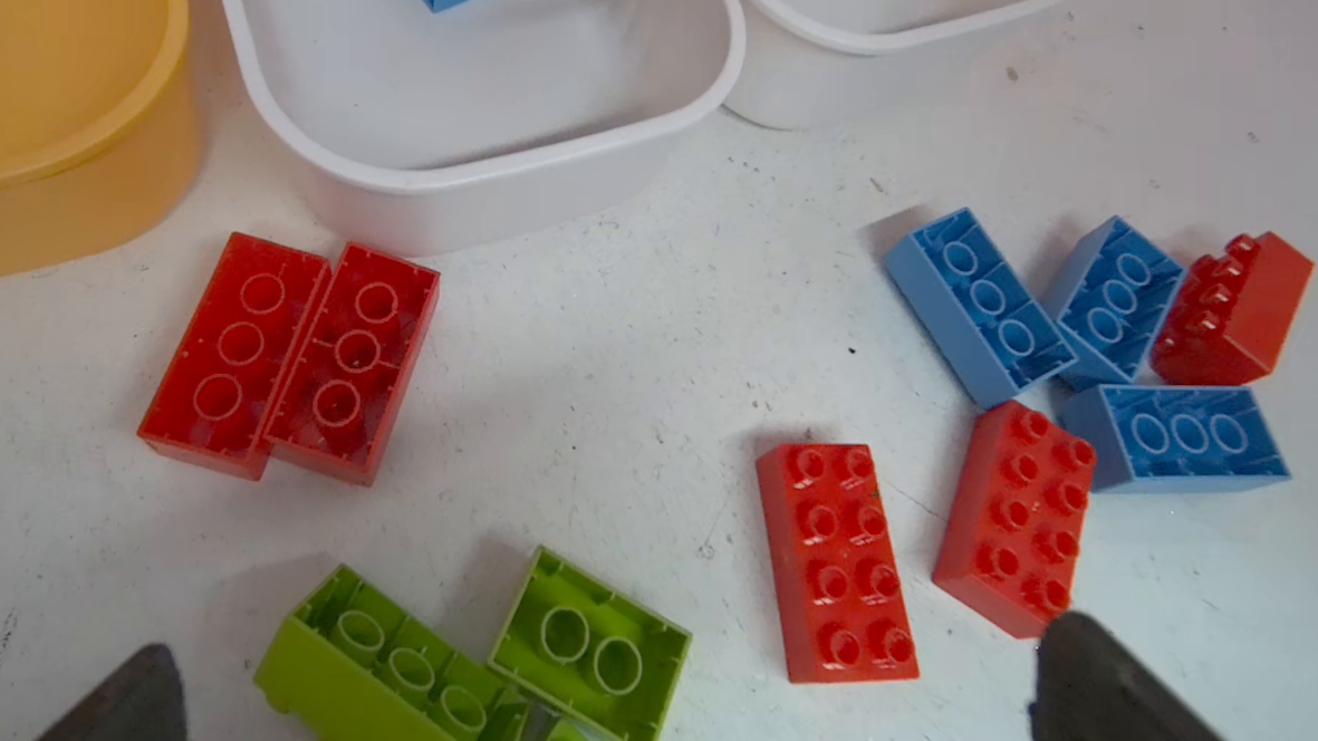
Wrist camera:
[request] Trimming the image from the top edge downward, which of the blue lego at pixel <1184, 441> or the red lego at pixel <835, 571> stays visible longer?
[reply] The red lego
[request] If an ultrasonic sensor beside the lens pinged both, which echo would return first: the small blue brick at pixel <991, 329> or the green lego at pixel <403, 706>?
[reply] The green lego
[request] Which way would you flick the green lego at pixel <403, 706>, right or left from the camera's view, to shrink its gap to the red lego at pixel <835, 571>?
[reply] Right
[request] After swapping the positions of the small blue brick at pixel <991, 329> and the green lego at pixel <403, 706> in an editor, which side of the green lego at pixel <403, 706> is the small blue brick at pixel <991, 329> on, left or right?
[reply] Left
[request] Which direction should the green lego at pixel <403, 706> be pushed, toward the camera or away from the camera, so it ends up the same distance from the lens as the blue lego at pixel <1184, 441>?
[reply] Away from the camera
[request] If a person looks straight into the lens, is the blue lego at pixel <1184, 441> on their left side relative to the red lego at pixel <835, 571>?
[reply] Yes
